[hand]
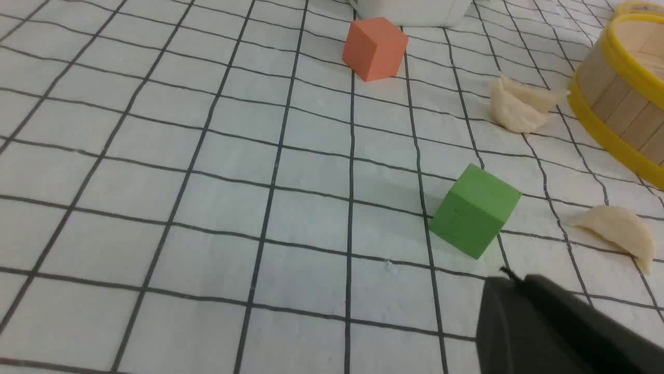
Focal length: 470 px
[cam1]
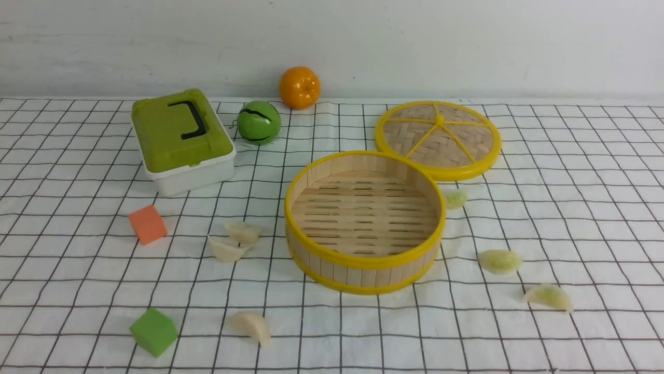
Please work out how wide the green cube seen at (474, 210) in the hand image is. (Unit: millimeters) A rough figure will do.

About 35 mm

